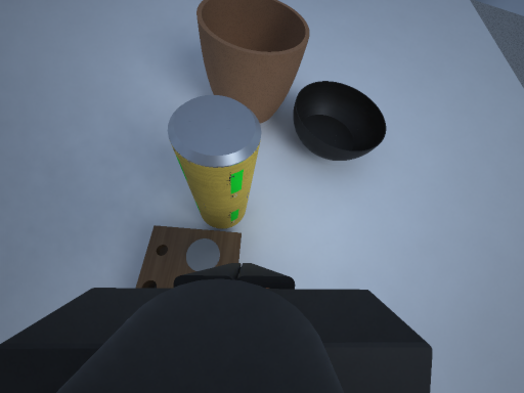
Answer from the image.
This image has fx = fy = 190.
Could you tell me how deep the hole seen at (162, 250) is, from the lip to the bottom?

0.8 cm

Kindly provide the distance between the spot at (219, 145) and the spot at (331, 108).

27.0 cm

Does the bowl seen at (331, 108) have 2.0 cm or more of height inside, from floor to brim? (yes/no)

yes

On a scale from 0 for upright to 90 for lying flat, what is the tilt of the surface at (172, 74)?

90 deg

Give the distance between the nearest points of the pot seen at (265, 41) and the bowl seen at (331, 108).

1.3 cm

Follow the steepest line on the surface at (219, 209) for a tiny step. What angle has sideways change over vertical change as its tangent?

0 deg

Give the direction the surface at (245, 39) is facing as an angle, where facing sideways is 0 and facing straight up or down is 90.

6 deg

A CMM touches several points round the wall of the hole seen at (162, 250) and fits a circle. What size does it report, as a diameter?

1.0 cm

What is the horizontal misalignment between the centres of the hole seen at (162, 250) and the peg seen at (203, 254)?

3.7 cm

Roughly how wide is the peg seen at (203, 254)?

2.8 cm

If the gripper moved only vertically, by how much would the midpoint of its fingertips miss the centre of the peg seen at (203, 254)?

3.5 cm

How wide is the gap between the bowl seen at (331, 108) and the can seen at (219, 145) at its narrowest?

10.1 cm

